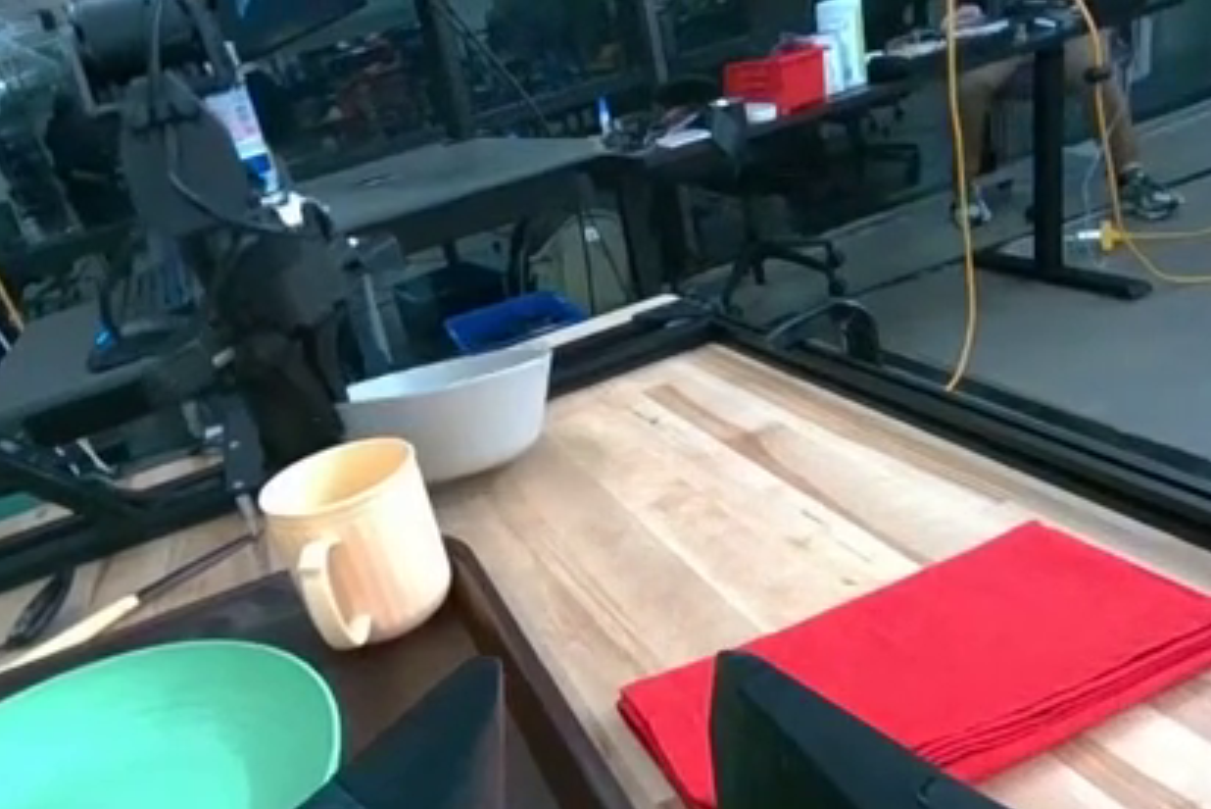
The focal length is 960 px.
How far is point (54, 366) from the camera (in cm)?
114.9
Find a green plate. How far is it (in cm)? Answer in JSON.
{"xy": [98, 786], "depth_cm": 46.1}
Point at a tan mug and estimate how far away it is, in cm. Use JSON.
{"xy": [354, 530], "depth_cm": 47.7}
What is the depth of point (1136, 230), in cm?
322.5
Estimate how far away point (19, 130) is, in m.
3.428
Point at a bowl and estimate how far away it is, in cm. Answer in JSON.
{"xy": [465, 407], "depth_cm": 61.6}
